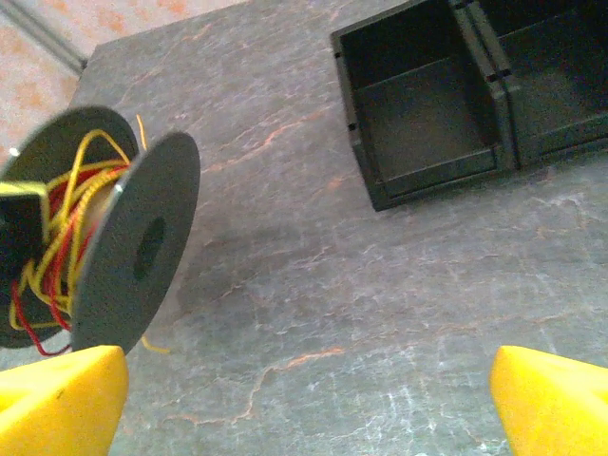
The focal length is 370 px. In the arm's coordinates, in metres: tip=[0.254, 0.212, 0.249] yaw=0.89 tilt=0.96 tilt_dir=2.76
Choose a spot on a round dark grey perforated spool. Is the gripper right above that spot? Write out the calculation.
Round dark grey perforated spool: at (47, 152)
Spot straight below the gripper: (429, 389)
Gap right in the picture ≈ -0.203 m
Gap up in the picture ≈ 0.144 m
Picture right, in the arm's axes = (cos(yaw), sin(yaw)) = (cos(0.89), sin(0.89)) = (0.629, 0.777)
Picture up, in the arm's axes = (-sin(yaw), cos(yaw)) = (-0.777, 0.629)
Move = gap right · picture right + gap up · picture up = -0.203 · (0.629, 0.777) + 0.144 · (-0.777, 0.629) = (-0.240, -0.067) m
Target = tip + move = (0.254, 0.212) + (-0.240, -0.067) = (0.014, 0.145) m
Length of the move = √((-0.240)² + (-0.067)²) = 0.249 m
Lined up (within 0.02 m)? 0.249 ≥ 0.02, so no
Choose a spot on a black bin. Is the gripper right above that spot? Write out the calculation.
Black bin: at (425, 97)
Spot straight below the gripper: (429, 389)
Gap right in the picture ≈ 0.036 m
Gap up in the picture ≈ 0.279 m
Picture right, in the arm's axes = (cos(yaw), sin(yaw)) = (cos(0.89), sin(0.89)) = (0.629, 0.777)
Picture up, in the arm's axes = (-sin(yaw), cos(yaw)) = (-0.777, 0.629)
Move = gap right · picture right + gap up · picture up = 0.036 · (0.629, 0.777) + 0.279 · (-0.777, 0.629) = (-0.194, 0.203) m
Target = tip + move = (0.254, 0.212) + (-0.194, 0.203) = (0.060, 0.415) m
Length of the move = √((-0.194)² + 0.203²) = 0.281 m
Lined up (within 0.02 m)? 0.281 ≥ 0.02, so no
